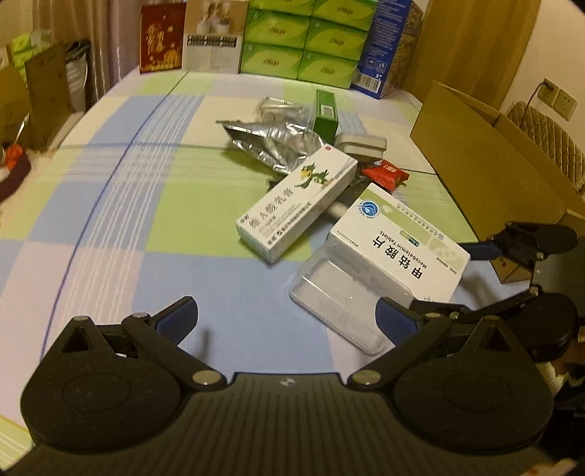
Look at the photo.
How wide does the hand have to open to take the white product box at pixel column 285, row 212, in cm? 4 cm
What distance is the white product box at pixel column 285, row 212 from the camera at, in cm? 22 cm
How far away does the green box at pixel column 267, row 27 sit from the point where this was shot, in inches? 18 in
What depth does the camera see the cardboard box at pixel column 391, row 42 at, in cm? 47 cm
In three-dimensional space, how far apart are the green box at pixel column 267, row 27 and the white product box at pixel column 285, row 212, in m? 0.47 m
